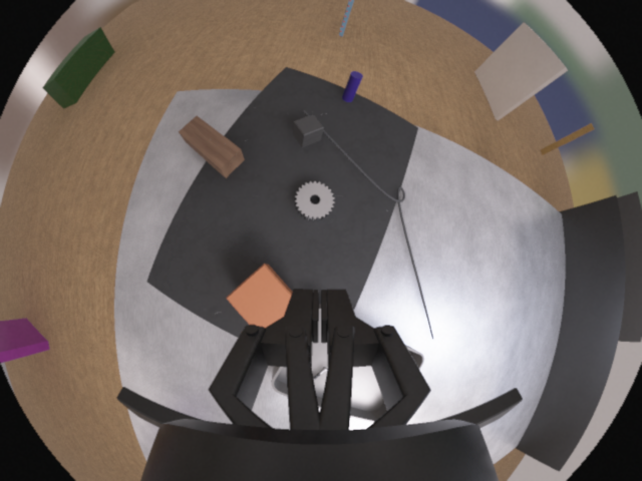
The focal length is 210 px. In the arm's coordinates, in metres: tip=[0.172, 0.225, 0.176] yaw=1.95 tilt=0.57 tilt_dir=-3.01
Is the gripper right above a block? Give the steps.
Block: pixel (261, 297)
Spot straight below the gripper: (299, 282)
Error right in the picture ≈ -0.038 m
Error up in the picture ≈ -0.012 m
Picture right, in the arm's axes = (cos(yaw), sin(yaw)) = (cos(1.95), sin(1.95)) = (-0.370, 0.929)
Picture up, in the arm's axes = (-sin(yaw), cos(yaw)) = (-0.929, -0.370)
Move = error right · picture right + error up · picture up = -0.038 · (-0.370, 0.929) + (-0.012) · (-0.929, -0.370) = (0.025, -0.031) m
Target = tip + move = (0.172, 0.225) + (0.025, -0.031) = (0.197, 0.194) m
Length of the move = √(0.025² + (-0.031)²) = 0.040 m
Lined up (within 0.02 m)? 0.040 ≥ 0.02, so no
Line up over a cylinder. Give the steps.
Cylinder: pixel (352, 86)
Spot straight below the gripper: (299, 282)
Error right in the picture ≈ 0.067 m
Error up in the picture ≈ 0.276 m
Picture right, in the arm's axes = (cos(yaw), sin(yaw)) = (cos(1.95), sin(1.95)) = (-0.370, 0.929)
Picture up, in the arm's axes = (-sin(yaw), cos(yaw)) = (-0.929, -0.370)
Move = error right · picture right + error up · picture up = 0.067 · (-0.370, 0.929) + 0.276 · (-0.929, -0.370) = (-0.281, -0.040) m
Target = tip + move = (0.172, 0.225) + (-0.281, -0.040) = (-0.109, 0.185) m
Length of the move = √((-0.281)² + (-0.040)²) = 0.284 m
Lined up before moving (within 0.02 m)? 0.284 ≥ 0.02, so no
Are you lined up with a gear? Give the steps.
Gear: pixel (316, 194)
Spot straight below the gripper: (299, 282)
Error right in the picture ≈ 0.018 m
Error up in the picture ≈ 0.102 m
Picture right, in the arm's axes = (cos(yaw), sin(yaw)) = (cos(1.95), sin(1.95)) = (-0.370, 0.929)
Picture up, in the arm's axes = (-sin(yaw), cos(yaw)) = (-0.929, -0.370)
Move = error right · picture right + error up · picture up = 0.018 · (-0.370, 0.929) + 0.102 · (-0.929, -0.370) = (-0.101, -0.021) m
Target = tip + move = (0.172, 0.225) + (-0.101, -0.021) = (0.071, 0.204) m
Length of the move = √((-0.101)² + (-0.021)²) = 0.103 m
Lined up (within 0.02 m)? 0.103 ≥ 0.02, so no
